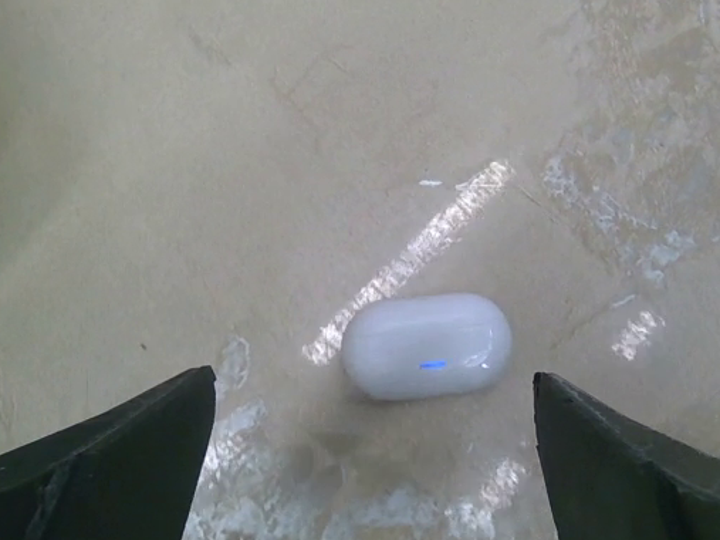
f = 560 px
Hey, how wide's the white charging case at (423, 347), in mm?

~39 millimetres

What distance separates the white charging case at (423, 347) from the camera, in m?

~0.211 metres

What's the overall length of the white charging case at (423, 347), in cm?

~6.5 centimetres

